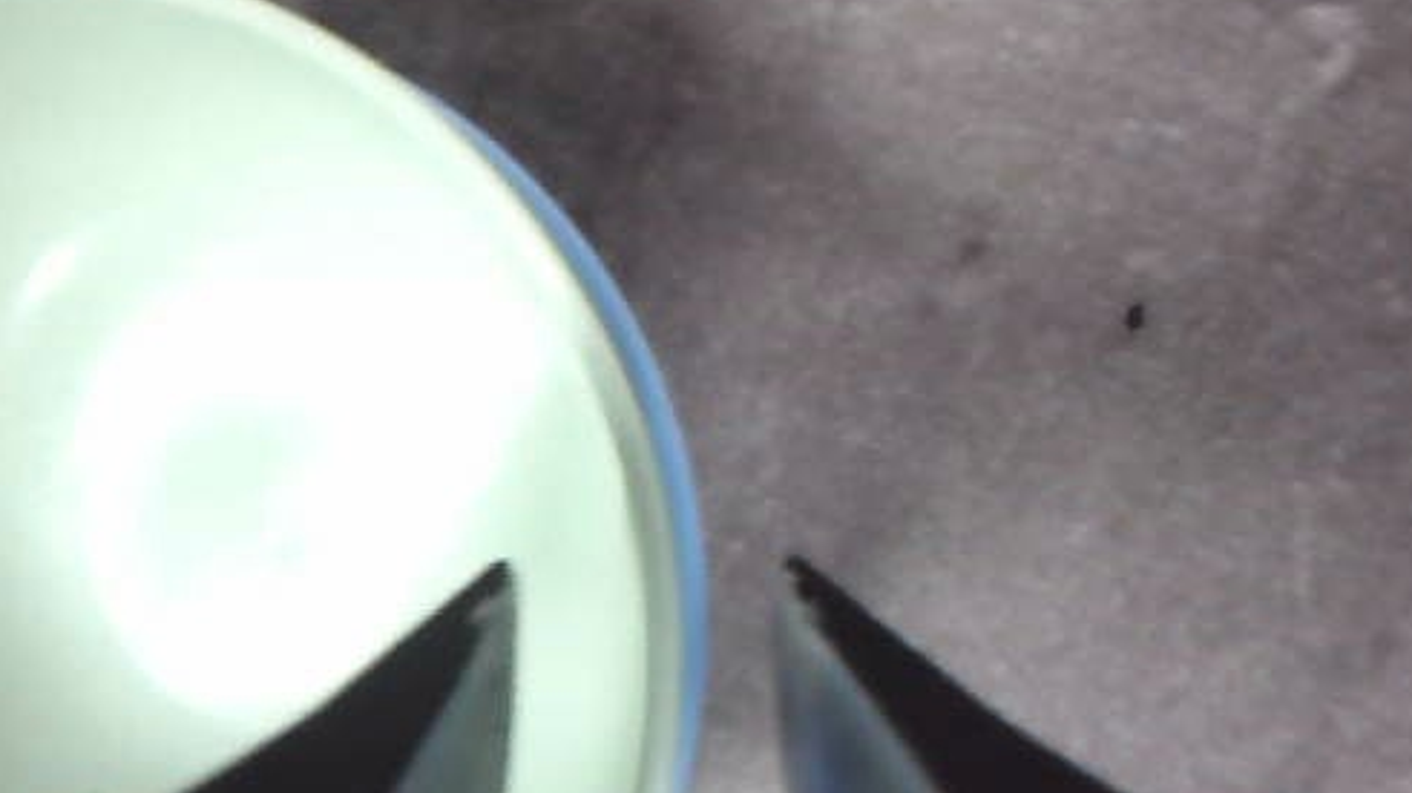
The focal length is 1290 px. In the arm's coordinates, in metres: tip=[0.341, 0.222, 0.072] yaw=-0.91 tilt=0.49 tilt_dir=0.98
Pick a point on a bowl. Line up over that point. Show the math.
Bowl: pixel (150, 349)
Going straight down, the gripper lands at: (648, 593)
Offset right in the image ≈ -0.085 m
Offset up in the image ≈ 0.029 m
Image right, in the arm's axes = (cos(yaw), sin(yaw)) = (cos(-0.91), sin(-0.91)) = (0.614, -0.790)
Image up, in the arm's axes = (-sin(yaw), cos(yaw)) = (0.790, 0.614)
Move = offset right × image right + offset up × image up = -0.085 × (0.614, -0.790) + 0.029 × (0.790, 0.614) = (-0.029, 0.085) m
Target = tip + move = (0.341, 0.222) + (-0.029, 0.085) = (0.312, 0.307) m
Distance to move = √((-0.029)² + 0.085²) = 0.090 m
Lined up to begin with (within 0.02 m)? 0.090 ≥ 0.02, so no
